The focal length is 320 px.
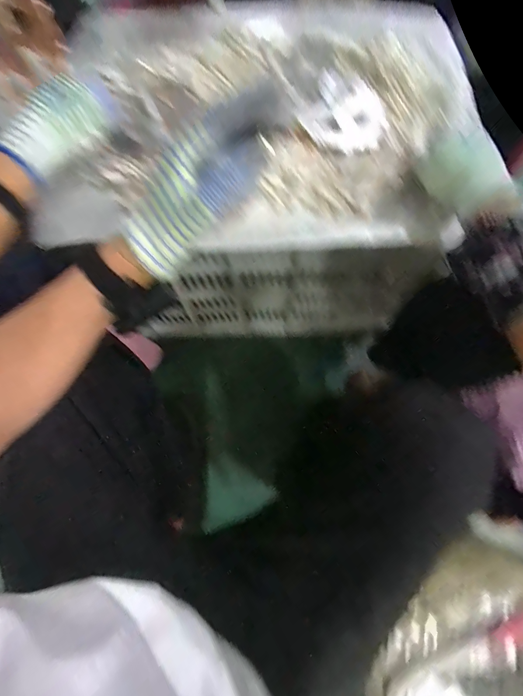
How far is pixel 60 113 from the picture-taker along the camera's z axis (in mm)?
375

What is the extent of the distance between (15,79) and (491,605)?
1019 millimetres

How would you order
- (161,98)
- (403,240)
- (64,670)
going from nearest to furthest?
(64,670) < (403,240) < (161,98)

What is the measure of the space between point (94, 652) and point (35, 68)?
685 millimetres

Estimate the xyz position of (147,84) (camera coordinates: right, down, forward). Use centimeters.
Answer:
(-17.4, -40.1, 48.2)

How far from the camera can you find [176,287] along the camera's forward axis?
0.602 meters

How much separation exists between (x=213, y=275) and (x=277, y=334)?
279 mm

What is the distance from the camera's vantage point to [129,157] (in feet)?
1.485

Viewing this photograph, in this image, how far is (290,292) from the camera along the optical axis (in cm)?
64.7

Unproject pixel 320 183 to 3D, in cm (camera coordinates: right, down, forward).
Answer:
(8.3, -23.2, 44.7)

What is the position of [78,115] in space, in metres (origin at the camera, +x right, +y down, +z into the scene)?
(-0.220, -0.280, 0.382)

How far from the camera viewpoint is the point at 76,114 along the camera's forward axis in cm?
38.0

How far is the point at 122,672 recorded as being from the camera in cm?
17.5

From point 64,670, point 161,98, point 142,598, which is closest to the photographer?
point 64,670

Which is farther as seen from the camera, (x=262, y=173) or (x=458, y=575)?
(x=458, y=575)

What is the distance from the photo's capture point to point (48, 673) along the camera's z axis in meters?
0.156

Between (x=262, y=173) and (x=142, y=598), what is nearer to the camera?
(x=142, y=598)

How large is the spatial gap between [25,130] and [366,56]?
47.4 cm

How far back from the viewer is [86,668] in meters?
0.167

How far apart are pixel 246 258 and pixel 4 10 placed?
426 millimetres

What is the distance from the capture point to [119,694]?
16.2 centimetres

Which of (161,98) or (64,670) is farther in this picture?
(161,98)

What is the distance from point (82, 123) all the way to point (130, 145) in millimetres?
63
